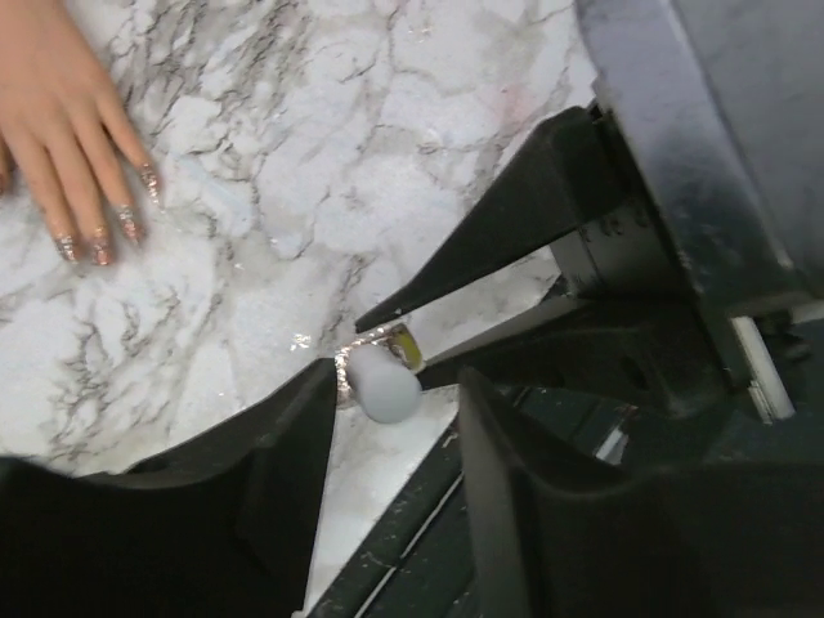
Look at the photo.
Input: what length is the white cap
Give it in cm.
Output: 2.7 centimeters
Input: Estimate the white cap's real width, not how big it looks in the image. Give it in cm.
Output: 1.7 centimeters
